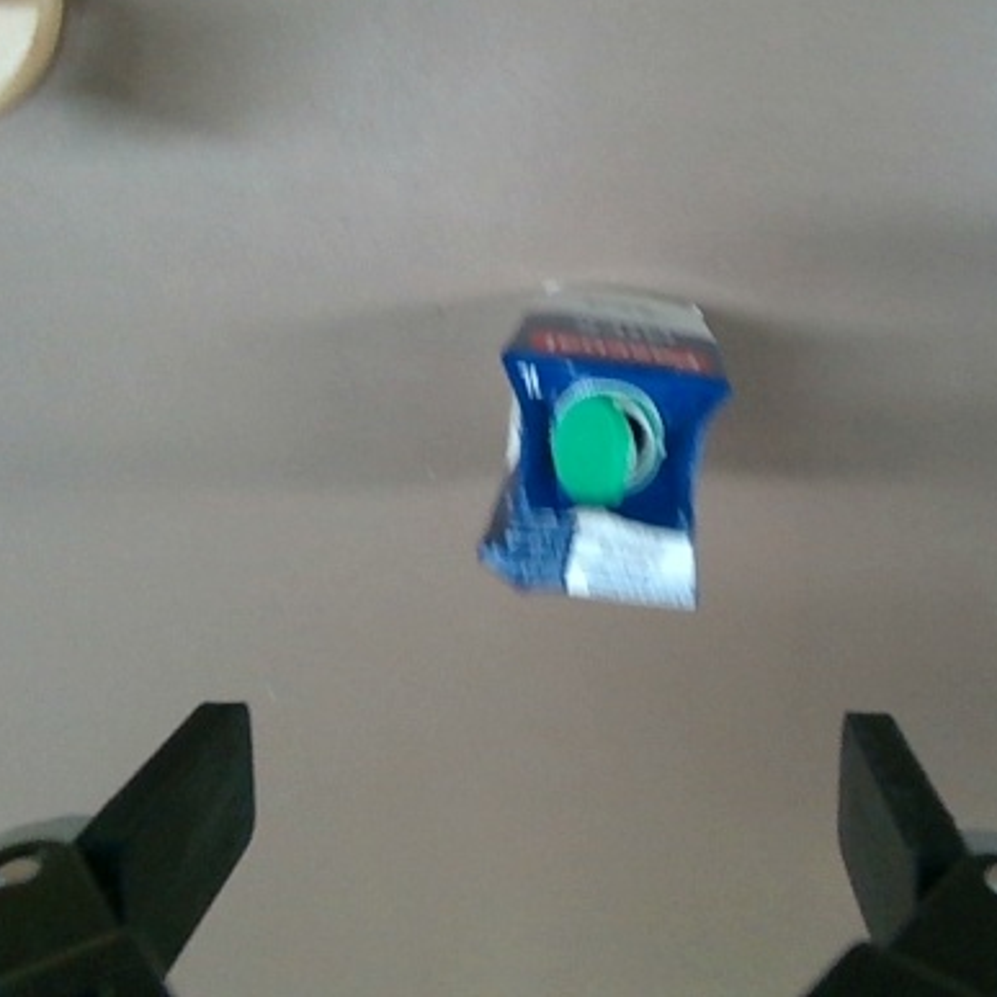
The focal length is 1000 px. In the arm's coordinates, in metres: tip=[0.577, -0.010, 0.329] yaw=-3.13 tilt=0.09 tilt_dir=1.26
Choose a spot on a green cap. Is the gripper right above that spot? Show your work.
Green cap: at (593, 444)
Where the gripper would land: (589, 518)
Offset right in the picture: about 0.001 m
Offset up in the picture: about 0.024 m
Picture right, in the arm's axes = (cos(yaw), sin(yaw)) = (cos(-3.13), sin(-3.13)) = (-1.000, -0.012)
Picture up, in the arm's axes = (-sin(yaw), cos(yaw)) = (0.012, -1.000)
Move = offset right * picture right + offset up * picture up = 0.001 * (-1.000, -0.012) + 0.024 * (0.012, -1.000) = (-0.001, -0.024) m
Target = tip + move = (0.577, -0.010) + (-0.001, -0.024) = (0.576, -0.034) m
Distance to move = sqrt((-0.001)^2 + (-0.024)^2) = 0.024 m
Lined up (within 0.02 m)? 0.024 >= 0.02, so no
